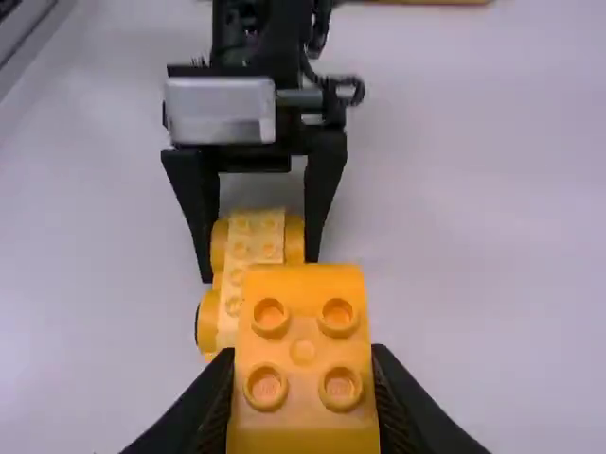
<question>What's the camera's distance to point (92, 238)? [cm]</question>
<answer>25.4</answer>
<question>Tell me how far into the scene point (395, 108) sits, measured from the camera. [cm]</question>
<answer>32.4</answer>
<question>I'd like to know the distance between point (343, 411) and point (163, 61). [cm]</question>
<answer>38.2</answer>
<question>What's the z-distance of point (311, 389) from the camera? [cm]</question>
<answer>8.1</answer>
<question>Using depth, how far is point (311, 389) from point (139, 281)? [cm]</question>
<answer>18.8</answer>
<question>I want to know how far point (163, 61) is from the camera. [cm]</question>
<answer>36.4</answer>
